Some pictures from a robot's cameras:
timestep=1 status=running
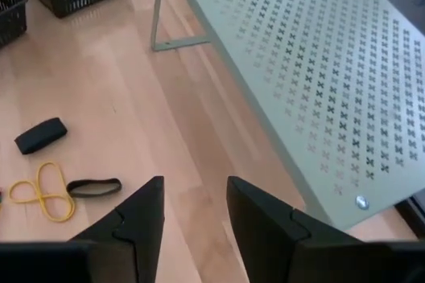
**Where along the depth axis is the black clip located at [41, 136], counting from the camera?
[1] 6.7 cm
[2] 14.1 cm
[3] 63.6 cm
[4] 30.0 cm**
[4]

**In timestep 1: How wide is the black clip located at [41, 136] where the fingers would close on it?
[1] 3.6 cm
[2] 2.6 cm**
[2]

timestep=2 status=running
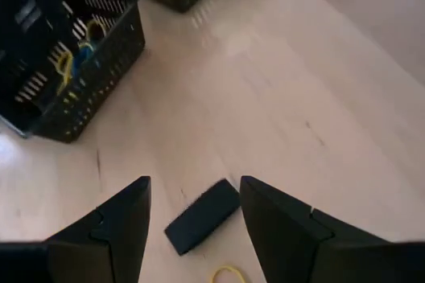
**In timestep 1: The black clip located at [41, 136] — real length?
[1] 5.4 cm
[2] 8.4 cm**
[1]

